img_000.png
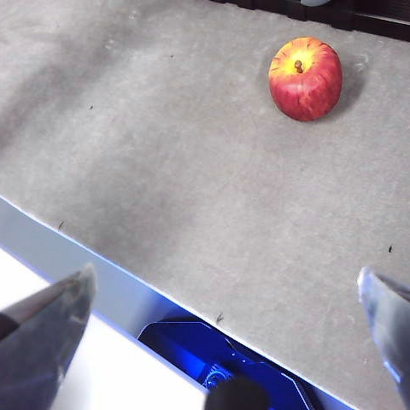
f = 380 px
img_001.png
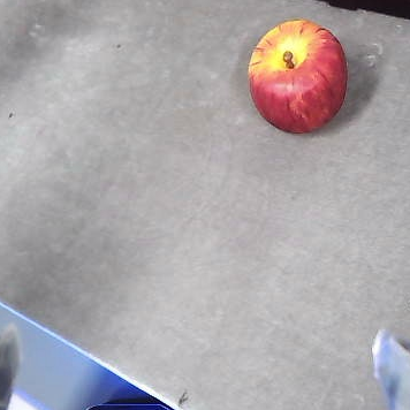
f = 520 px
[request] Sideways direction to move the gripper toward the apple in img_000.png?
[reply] right
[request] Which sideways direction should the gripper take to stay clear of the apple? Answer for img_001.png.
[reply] left
